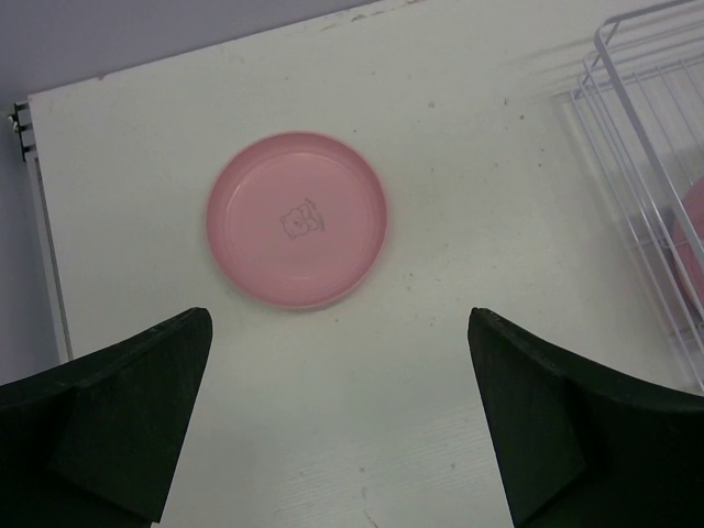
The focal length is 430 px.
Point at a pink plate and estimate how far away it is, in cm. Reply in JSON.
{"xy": [297, 220], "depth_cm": 47.5}
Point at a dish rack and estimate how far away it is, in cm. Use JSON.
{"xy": [639, 92], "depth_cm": 50.6}
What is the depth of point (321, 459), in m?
0.43
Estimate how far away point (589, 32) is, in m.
0.52
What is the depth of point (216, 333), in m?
0.46
